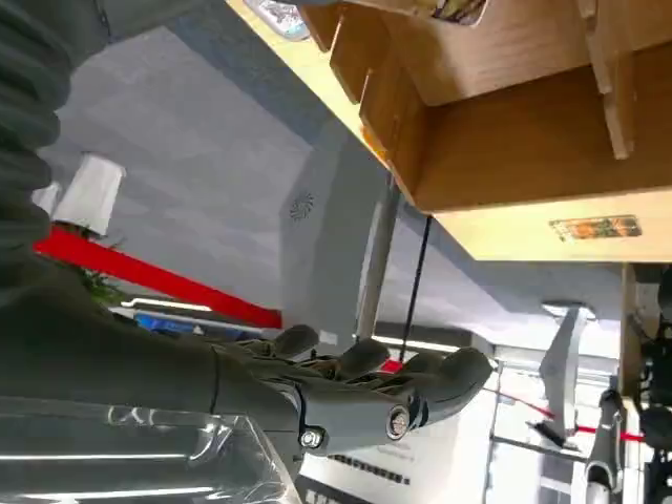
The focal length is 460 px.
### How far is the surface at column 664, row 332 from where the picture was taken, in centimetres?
164.9 cm

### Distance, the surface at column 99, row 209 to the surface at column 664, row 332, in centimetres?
286.7 cm

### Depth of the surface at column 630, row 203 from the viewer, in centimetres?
42.8 cm

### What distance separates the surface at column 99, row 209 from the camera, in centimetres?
268.9 cm

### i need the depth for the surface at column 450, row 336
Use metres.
5.197 m

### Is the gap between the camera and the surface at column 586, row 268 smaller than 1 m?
nope

